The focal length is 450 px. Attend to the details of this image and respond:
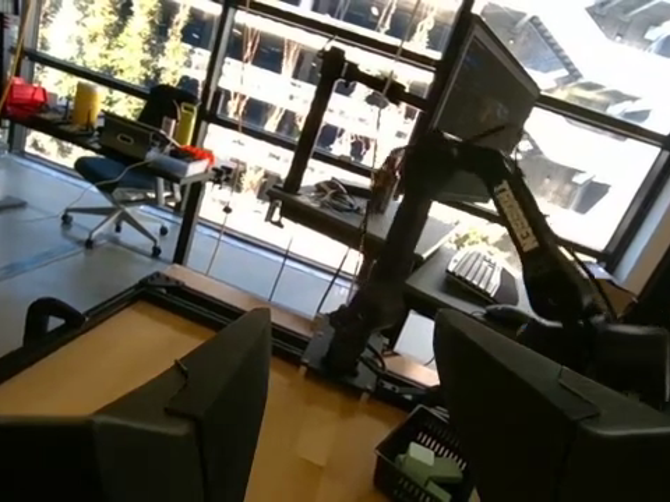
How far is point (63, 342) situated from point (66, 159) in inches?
143.30

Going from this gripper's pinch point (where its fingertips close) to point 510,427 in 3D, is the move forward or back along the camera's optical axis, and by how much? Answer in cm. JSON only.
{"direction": "back", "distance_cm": 3.7}

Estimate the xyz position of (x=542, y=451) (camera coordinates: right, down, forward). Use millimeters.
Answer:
(29, 28, 65)

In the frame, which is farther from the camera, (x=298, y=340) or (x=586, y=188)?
(x=586, y=188)

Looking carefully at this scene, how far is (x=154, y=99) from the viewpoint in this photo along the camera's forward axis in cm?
275.0

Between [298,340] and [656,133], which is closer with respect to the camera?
[298,340]

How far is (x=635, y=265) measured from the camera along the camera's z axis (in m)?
3.047

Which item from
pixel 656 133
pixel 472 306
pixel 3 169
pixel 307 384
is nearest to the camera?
pixel 307 384

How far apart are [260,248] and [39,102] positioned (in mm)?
1733

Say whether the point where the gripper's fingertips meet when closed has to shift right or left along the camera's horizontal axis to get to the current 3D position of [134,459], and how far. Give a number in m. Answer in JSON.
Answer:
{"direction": "left", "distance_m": 0.023}

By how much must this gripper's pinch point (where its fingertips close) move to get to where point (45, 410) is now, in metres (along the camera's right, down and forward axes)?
(-0.331, 0.160, 0.374)

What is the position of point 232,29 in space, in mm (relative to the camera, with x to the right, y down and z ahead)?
(-749, -1603, 3227)

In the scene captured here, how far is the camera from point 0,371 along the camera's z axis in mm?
498

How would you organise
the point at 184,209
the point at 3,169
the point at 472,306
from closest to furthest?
the point at 472,306 → the point at 184,209 → the point at 3,169

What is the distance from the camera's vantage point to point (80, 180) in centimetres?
371.3

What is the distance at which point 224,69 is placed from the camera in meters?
3.305

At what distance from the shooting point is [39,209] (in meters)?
3.043

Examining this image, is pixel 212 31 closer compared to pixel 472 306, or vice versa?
pixel 472 306

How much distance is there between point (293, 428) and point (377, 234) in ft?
2.087

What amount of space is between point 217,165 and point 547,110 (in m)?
2.269

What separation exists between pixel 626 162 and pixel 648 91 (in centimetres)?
45.6

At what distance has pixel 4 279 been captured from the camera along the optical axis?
2.165 m

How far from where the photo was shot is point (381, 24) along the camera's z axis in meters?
3.097

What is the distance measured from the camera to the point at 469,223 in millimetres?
3321

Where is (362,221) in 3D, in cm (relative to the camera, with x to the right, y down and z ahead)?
(6.9, -7.9, 120.8)

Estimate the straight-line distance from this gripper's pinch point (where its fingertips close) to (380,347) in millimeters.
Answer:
710

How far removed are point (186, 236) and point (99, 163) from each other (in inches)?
35.73
